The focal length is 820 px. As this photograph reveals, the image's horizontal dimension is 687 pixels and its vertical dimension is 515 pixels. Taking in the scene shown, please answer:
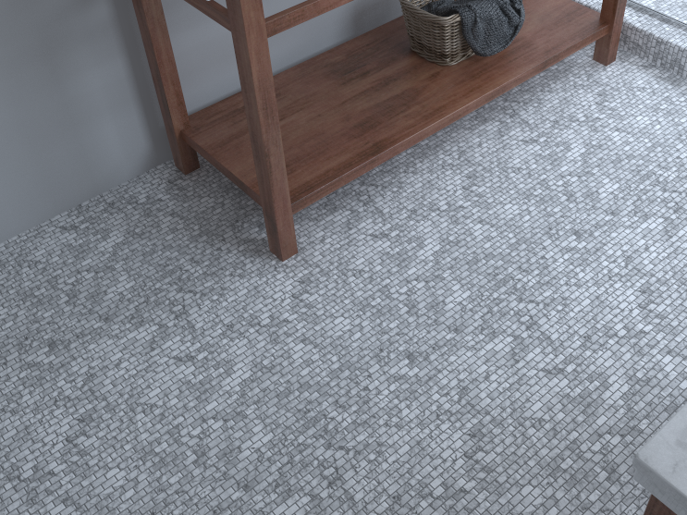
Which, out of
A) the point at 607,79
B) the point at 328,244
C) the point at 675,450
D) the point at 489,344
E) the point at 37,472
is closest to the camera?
the point at 675,450

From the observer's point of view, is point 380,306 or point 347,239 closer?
point 380,306

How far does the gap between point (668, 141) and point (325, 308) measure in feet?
4.08

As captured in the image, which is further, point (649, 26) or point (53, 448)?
point (649, 26)

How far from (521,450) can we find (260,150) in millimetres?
927

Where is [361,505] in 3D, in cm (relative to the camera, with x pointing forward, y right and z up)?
(174, 4, -52)

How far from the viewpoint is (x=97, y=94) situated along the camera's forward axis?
2.31m

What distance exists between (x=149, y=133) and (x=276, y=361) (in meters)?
0.90

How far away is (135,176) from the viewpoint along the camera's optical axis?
255cm

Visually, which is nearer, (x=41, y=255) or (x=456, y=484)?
(x=456, y=484)

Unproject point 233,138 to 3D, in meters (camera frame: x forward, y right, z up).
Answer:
(2.39, -0.32, 0.35)

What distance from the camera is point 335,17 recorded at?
8.91 ft

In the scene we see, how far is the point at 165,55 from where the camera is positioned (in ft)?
7.41

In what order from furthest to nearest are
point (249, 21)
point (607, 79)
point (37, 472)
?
point (607, 79), point (37, 472), point (249, 21)

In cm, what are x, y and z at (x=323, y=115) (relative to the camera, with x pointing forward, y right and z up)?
(245, -6, 43)

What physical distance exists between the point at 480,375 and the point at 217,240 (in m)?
0.84

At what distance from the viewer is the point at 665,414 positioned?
1.84m

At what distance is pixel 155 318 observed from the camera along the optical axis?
7.04 ft

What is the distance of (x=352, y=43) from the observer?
272 centimetres

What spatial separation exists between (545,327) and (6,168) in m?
1.49

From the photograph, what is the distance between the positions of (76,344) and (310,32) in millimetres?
1248

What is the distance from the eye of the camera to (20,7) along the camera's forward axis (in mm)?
2044

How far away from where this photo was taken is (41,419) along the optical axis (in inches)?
76.9
